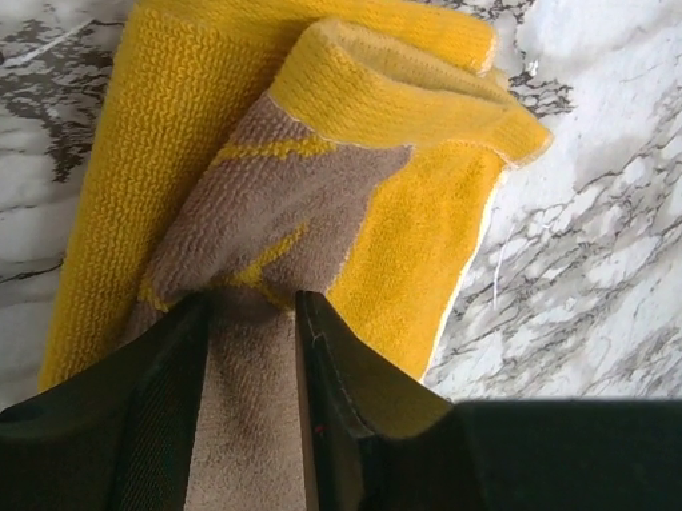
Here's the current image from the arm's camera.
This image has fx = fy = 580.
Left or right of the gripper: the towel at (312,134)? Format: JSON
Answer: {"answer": "right"}
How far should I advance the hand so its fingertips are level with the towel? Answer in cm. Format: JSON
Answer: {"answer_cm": 1.1}
